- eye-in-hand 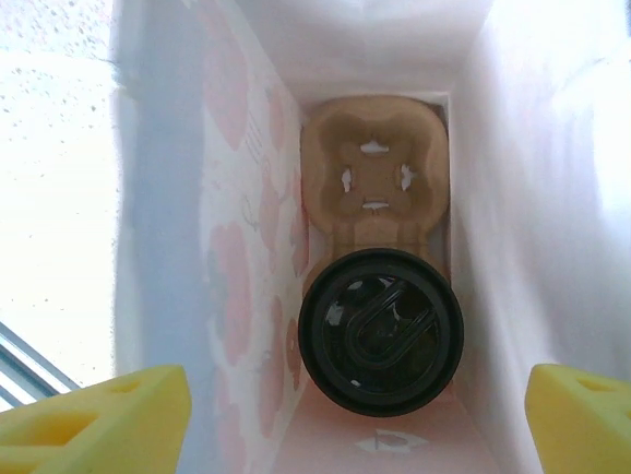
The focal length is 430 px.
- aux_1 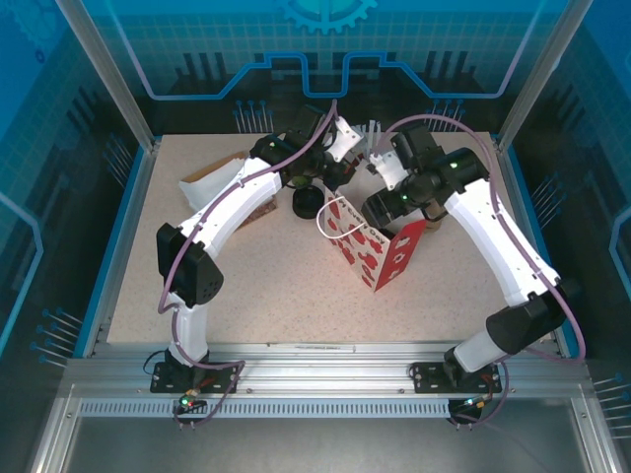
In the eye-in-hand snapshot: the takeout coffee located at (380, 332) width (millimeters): 86
